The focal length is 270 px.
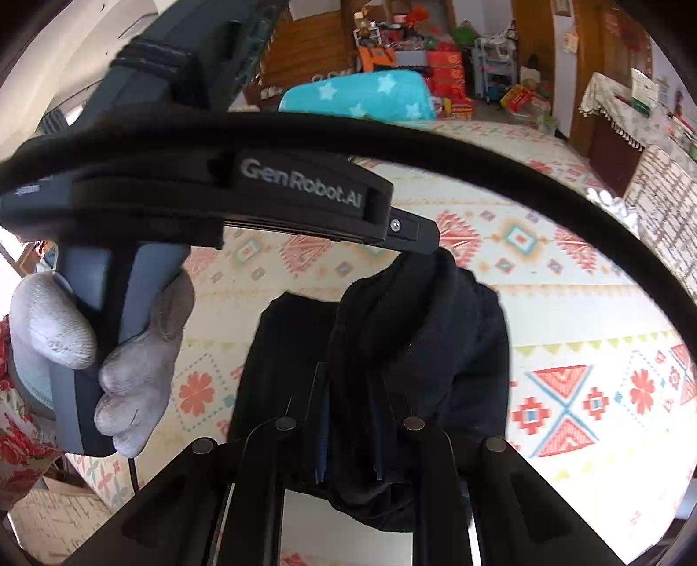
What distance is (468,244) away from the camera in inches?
11.77

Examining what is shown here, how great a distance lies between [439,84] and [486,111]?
36.19 inches

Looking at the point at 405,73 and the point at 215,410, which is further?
the point at 405,73

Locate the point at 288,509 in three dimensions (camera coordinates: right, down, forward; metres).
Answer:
(-0.049, 0.188, 0.162)

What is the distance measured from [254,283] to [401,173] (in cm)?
29.3

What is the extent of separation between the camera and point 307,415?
7.8 cm

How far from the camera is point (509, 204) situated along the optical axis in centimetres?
33.0

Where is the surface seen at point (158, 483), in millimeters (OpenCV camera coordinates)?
(-49, 50, 41)

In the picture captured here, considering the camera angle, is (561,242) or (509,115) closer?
(561,242)

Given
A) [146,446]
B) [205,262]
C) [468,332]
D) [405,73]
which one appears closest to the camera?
[468,332]

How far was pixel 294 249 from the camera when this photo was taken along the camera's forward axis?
352 millimetres

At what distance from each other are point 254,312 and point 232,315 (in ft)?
0.107

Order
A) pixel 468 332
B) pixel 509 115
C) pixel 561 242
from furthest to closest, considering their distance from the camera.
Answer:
pixel 509 115
pixel 561 242
pixel 468 332

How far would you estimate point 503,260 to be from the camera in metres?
0.275

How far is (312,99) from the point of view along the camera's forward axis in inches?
25.63

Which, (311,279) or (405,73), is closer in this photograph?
(311,279)

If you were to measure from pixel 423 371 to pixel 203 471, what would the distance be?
0.109m

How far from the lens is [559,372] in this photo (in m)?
0.184

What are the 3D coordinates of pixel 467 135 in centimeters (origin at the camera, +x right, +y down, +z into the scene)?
(26.2, -32.9, 49.0)

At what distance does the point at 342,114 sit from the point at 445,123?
0.288 m

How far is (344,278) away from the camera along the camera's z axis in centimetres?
30.3

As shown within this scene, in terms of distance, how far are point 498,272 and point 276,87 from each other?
360.0 centimetres

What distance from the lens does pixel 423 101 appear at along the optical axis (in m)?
0.584
